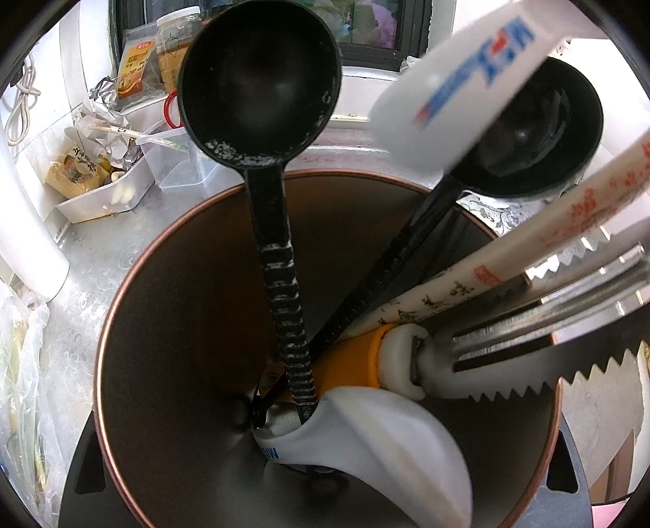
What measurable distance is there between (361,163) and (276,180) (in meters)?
0.314

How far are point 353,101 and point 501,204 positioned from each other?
27.4 cm

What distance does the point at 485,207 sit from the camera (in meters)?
0.285

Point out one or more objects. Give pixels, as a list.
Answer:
- white handle [459,85]
- copper-rimmed utensil cup [121,325]

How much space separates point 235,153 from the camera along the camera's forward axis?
0.167 ft

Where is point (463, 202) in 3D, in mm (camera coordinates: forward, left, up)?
(286, -188, 102)

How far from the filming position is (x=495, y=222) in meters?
0.268

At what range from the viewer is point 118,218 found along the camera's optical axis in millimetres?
258

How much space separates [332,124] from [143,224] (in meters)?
0.301

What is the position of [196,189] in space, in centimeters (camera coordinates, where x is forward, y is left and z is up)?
(28.6, 17.1, 11.8)

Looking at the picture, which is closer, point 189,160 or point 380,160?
point 189,160

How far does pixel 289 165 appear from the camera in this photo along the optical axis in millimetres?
318

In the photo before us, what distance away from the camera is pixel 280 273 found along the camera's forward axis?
0.066 meters

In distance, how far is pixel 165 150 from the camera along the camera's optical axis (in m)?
0.239

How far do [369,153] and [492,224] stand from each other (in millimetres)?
209

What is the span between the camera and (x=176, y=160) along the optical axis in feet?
0.836

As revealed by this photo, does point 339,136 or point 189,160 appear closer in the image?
point 189,160
